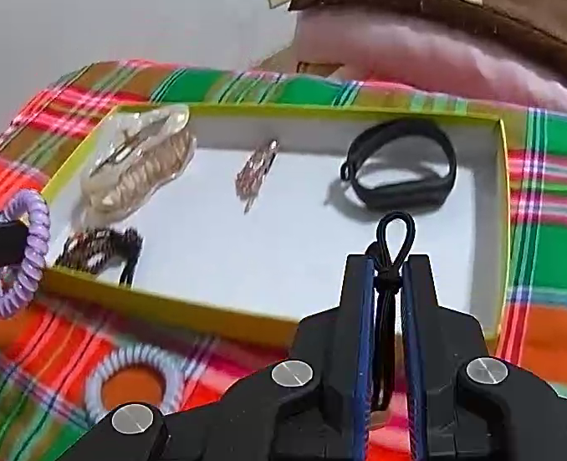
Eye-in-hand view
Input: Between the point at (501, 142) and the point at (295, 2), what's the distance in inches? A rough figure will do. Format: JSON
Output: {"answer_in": 15}
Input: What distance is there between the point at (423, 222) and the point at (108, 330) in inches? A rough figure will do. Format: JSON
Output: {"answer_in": 7}
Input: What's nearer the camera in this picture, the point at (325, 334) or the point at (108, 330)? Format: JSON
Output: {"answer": "point at (325, 334)"}
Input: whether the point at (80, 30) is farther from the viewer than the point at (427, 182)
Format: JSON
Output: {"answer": true}
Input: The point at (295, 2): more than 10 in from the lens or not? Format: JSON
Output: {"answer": true}
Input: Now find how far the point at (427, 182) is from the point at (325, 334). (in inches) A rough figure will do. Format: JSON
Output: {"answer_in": 8}
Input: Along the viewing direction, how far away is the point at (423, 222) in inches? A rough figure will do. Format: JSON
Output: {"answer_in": 11}
